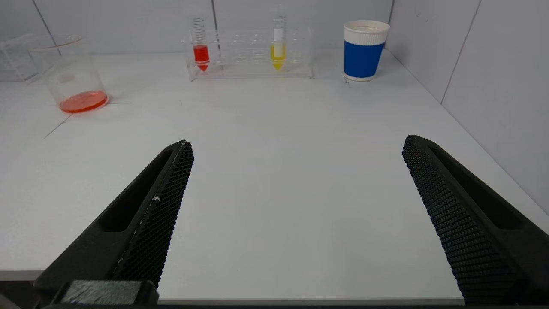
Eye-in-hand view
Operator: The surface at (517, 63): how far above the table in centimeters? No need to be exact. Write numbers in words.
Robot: Ten centimetres.
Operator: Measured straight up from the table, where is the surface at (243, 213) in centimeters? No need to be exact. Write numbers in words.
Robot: Zero centimetres.
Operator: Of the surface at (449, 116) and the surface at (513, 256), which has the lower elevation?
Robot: The surface at (449, 116).
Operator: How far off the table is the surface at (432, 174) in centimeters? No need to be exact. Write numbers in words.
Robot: Fifteen centimetres.
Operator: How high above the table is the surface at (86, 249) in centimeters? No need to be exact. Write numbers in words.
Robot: Fifteen centimetres.
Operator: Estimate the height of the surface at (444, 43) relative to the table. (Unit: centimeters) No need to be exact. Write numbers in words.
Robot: Eight centimetres.
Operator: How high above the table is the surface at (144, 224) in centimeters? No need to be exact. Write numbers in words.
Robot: Fifteen centimetres.
